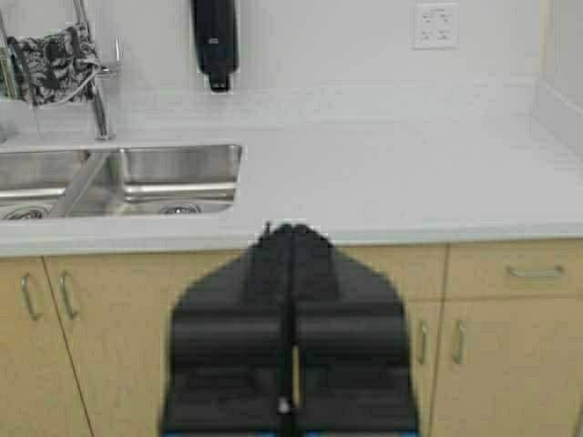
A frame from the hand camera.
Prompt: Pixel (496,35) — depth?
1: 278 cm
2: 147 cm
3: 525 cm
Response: 2

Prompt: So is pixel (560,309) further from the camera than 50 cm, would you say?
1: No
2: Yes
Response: 2

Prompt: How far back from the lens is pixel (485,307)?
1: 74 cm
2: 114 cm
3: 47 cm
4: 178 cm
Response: 2

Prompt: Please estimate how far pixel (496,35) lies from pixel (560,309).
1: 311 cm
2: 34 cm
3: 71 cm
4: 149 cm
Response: 3

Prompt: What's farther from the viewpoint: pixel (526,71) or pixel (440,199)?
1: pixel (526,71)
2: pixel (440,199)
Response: 1

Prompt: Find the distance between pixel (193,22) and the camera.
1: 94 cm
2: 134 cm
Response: 2

